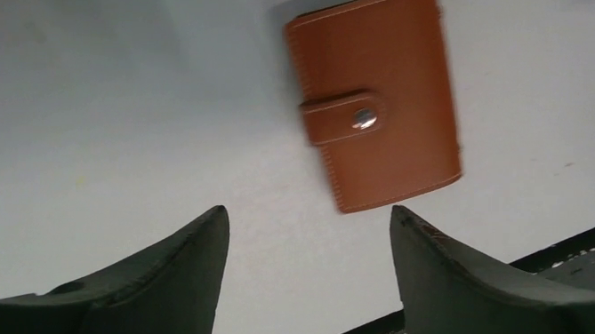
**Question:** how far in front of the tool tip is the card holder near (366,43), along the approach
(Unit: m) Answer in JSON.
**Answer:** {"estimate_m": 0.078}

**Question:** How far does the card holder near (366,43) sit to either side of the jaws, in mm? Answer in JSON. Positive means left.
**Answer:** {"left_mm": -27}

